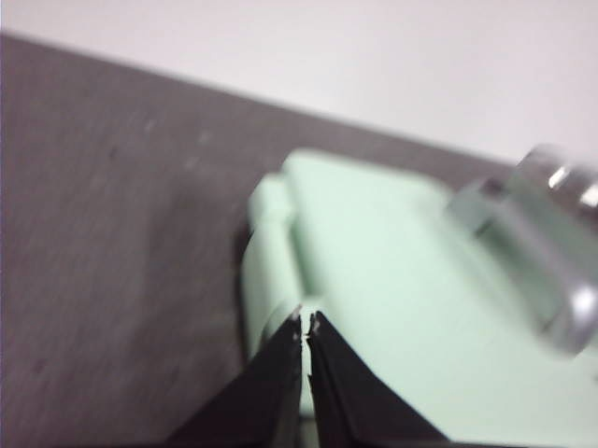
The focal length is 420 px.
Q: Report the depth value at the spot at (74, 184). Report lengths in cm.
A: approx. 36.6 centimeters
Q: Report the depth value at the spot at (35, 244). Report lengths in cm.
A: approx. 29.8 centimeters
Q: Report the depth value at the spot at (21, 301). Report lengths in cm.
A: approx. 25.8 centimeters
Q: Report the depth value at the spot at (416, 103). Report lengths in cm.
A: approx. 77.6 centimeters
Q: Report the depth value at the spot at (453, 279). Report lengths in cm.
A: approx. 27.4 centimeters
